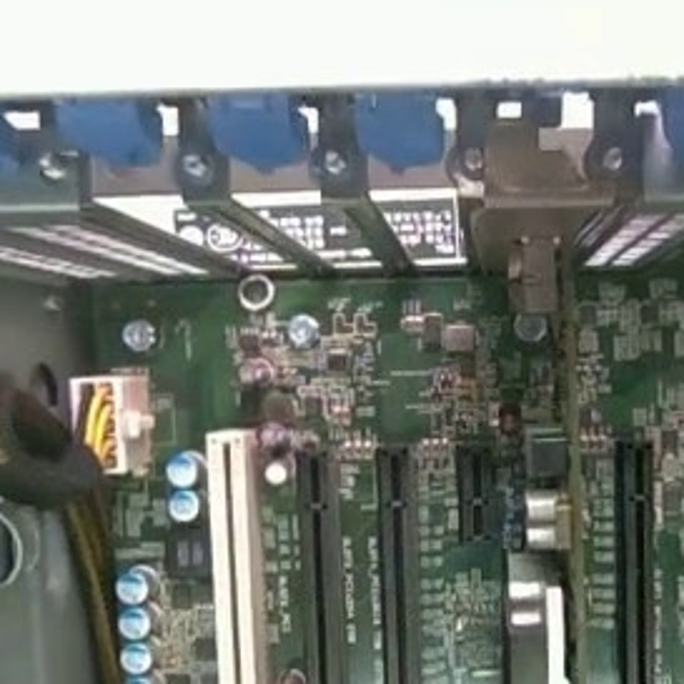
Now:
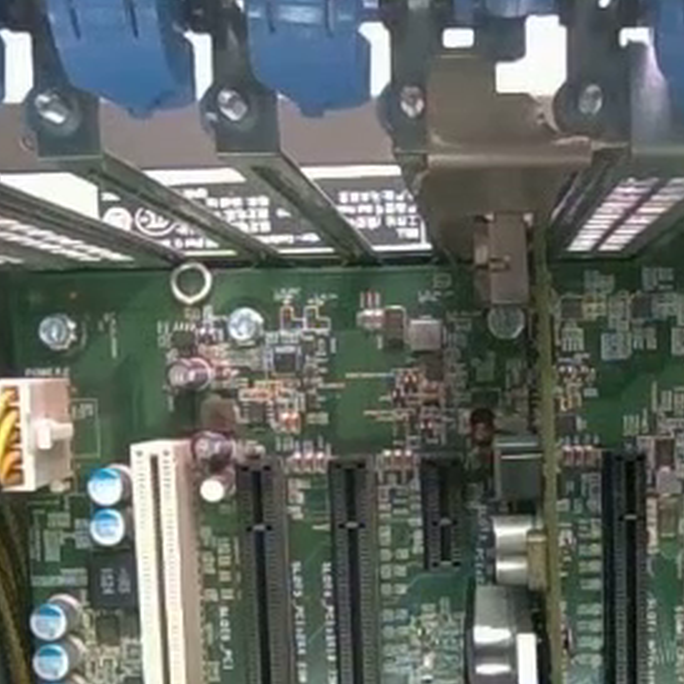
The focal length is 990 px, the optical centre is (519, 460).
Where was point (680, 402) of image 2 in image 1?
[682, 397]
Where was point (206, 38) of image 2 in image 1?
[314, 111]
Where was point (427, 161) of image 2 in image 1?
[482, 203]
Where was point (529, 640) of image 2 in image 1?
[557, 594]
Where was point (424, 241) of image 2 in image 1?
[459, 256]
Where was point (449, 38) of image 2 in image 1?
[503, 110]
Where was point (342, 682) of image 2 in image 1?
[385, 643]
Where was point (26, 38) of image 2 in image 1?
[175, 112]
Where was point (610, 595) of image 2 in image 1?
[621, 566]
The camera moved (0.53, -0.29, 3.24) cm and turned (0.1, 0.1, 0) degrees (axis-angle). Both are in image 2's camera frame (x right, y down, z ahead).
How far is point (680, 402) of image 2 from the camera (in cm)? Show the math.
Same point in image 1: (682, 397)
Lens distortion: small
Corrected for the turn = (682, 397) rotated by (-0.1, -0.1, 0) degrees = (680, 399)
Parallax in y = 399 - 402 = -3 px, too small to triangulate
Depth by eye ≈ 22.6 cm
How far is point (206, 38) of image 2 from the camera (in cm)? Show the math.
Same point in image 1: (314, 111)
Lens distortion: small
Corrected for the turn = (314, 111) rotated by (-0.1, -0.1, 0) degrees = (312, 113)
Parallax in x = 312 - 206 = 106 px
Pixels from centre = 312 - 519 = -207 px
Depth = (focal length × move right - pixels from centre × move ahead) / parallax = (990 × 0.53 - (-207) × 3.24) / 106 = (524.7 - (-670.68)) / 106 = 1195.38 / 106 = 11.3 cm
